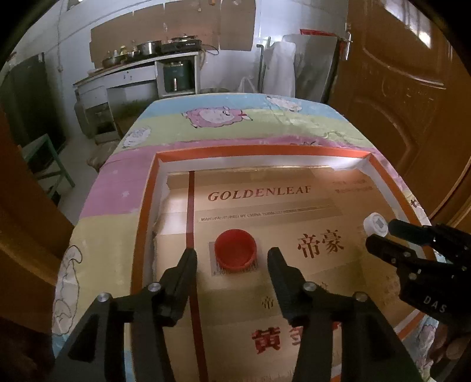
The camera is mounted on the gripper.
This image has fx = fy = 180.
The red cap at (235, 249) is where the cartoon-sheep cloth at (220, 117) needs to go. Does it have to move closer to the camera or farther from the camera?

closer

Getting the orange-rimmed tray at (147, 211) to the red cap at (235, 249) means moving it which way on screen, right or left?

right

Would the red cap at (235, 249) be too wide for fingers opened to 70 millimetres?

nope

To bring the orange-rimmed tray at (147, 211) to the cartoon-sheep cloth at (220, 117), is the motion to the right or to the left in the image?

right

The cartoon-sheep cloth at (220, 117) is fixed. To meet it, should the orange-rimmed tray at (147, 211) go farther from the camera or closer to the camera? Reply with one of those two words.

farther

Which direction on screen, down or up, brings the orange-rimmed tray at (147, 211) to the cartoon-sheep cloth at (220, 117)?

up

